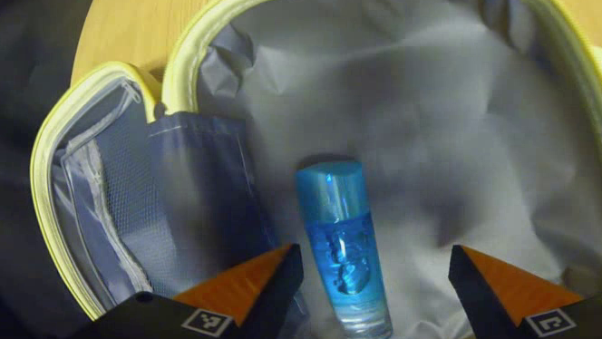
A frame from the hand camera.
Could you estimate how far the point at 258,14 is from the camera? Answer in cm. Maybe 16.4 centimetres.
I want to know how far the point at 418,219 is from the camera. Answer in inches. About 7.1 inches.
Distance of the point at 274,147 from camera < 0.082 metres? No.
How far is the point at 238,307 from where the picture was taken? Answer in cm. That's 9.6 centimetres.
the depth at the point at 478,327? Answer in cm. The camera is 8.9 centimetres from the point at 478,327.
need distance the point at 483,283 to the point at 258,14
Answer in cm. Close to 21.1 centimetres.
